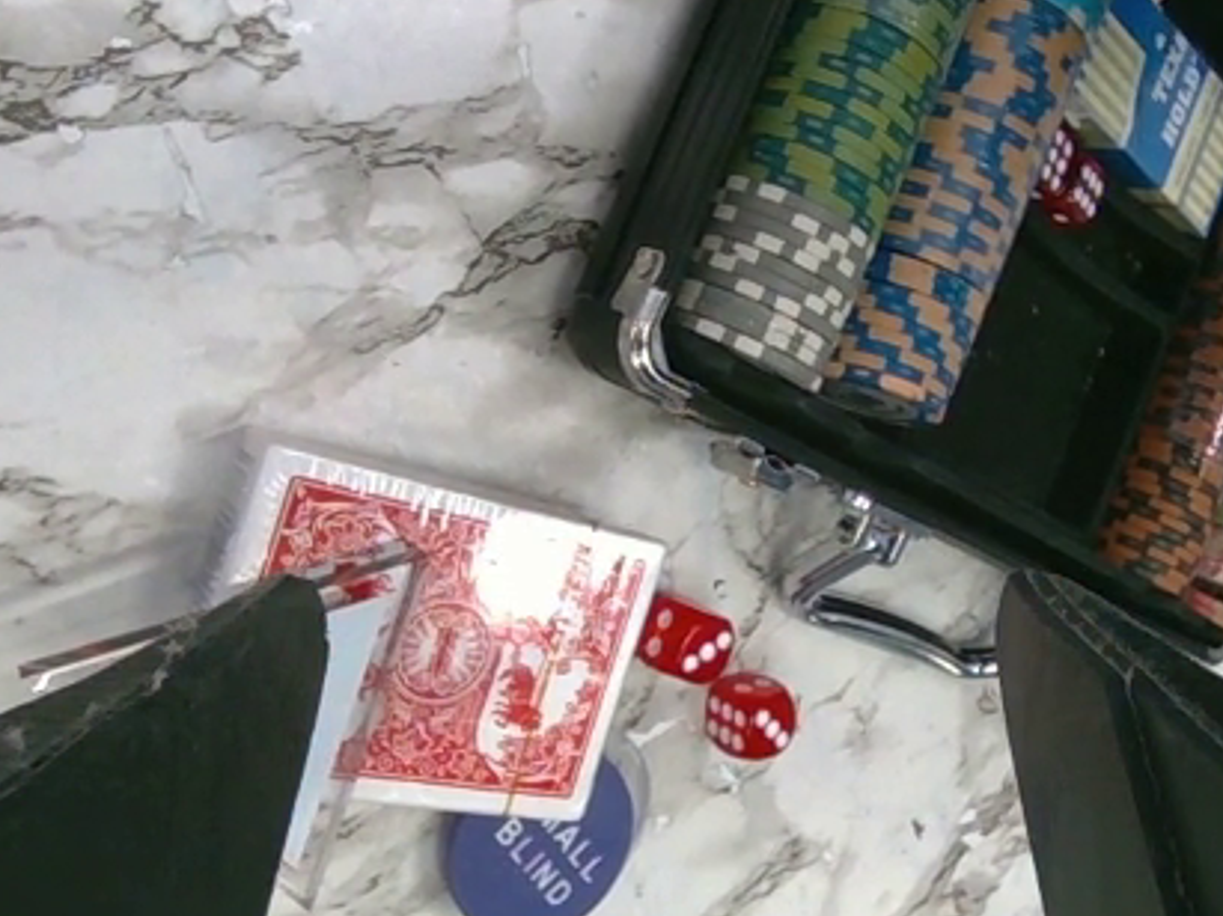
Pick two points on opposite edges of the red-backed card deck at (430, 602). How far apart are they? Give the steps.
Physical span ≈ 6.4 cm
Opposite edges: (381, 800), (458, 491)
Apparent span = sqrt((458 - 381)^2 + (800 - 491)^2) = 318 px
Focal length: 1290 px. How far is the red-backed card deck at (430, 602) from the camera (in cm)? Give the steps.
Depth = focal length * physical span / apparent span = 1290 * 6.4 / 318 = 26.0 cm
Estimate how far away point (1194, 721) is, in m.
0.097
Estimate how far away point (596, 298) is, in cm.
26.9
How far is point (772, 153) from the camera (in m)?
0.267
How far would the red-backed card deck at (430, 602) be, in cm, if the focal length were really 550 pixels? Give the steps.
Depth = focal length * physical span / apparent span = 550 * 6.4 / 318 = 11.1 cm
